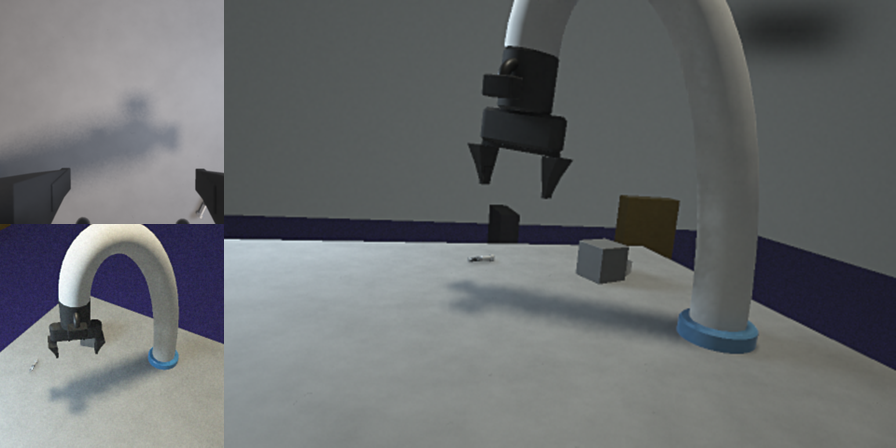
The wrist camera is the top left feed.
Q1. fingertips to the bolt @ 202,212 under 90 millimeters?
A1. No.

